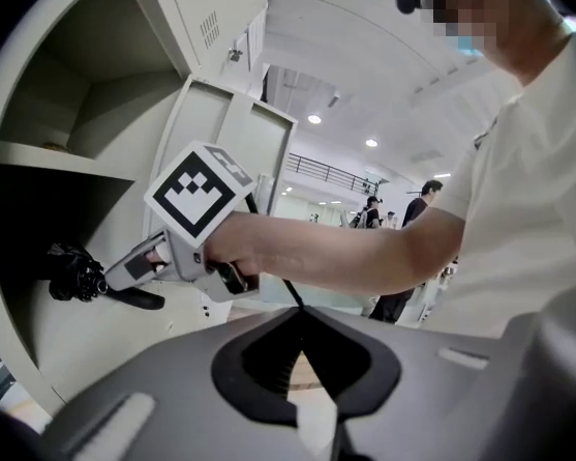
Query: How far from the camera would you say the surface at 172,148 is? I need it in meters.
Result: I'd estimate 0.231 m.
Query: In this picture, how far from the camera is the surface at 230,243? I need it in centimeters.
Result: That's 14.5 cm.
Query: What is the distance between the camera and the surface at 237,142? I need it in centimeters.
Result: The camera is 28.3 cm from the surface at 237,142.
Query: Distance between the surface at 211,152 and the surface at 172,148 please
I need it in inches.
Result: Estimated: 8.2 in.
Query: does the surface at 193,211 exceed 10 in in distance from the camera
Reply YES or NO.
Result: NO
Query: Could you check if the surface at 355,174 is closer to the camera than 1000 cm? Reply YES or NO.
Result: YES
